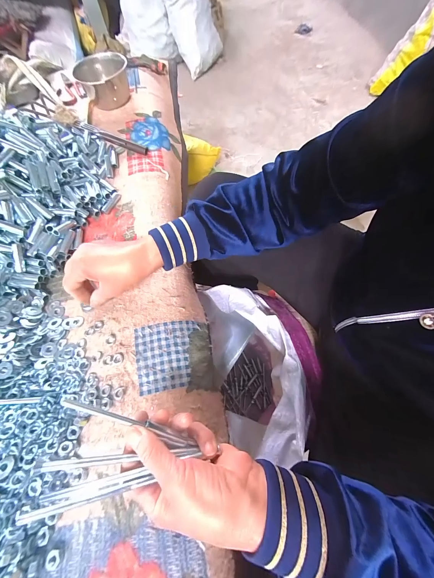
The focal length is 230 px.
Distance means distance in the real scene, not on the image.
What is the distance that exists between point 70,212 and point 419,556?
1.804ft

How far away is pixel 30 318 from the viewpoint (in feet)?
1.09

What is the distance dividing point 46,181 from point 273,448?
1.841 ft

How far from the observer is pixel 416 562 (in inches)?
6.50

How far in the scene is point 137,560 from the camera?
0.21 m

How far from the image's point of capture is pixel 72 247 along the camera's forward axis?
1.237ft

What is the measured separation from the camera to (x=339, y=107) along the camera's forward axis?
1.41m

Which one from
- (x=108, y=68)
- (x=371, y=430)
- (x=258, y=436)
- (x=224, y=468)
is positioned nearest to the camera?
(x=224, y=468)

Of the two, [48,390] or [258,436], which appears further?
[258,436]

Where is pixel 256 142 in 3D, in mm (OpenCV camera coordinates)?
(216, -805, 1277)

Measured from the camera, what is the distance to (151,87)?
0.59m

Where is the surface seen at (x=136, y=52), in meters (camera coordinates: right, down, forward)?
(-0.543, -1.587, 1.557)

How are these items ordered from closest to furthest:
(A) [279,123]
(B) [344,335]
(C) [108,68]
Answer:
1. (B) [344,335]
2. (C) [108,68]
3. (A) [279,123]

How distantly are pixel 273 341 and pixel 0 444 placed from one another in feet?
1.21

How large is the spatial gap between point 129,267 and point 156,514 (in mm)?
236

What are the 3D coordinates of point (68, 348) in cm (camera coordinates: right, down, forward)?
(-19.7, 7.9, 30.9)

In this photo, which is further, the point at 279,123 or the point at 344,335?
the point at 279,123

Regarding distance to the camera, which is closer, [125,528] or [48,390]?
[125,528]

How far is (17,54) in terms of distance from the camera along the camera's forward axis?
1.57m

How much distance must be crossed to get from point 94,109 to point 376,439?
90.2cm

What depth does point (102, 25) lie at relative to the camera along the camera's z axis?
5.070 feet

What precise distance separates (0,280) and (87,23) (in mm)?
2225

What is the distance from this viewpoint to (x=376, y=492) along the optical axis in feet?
0.67
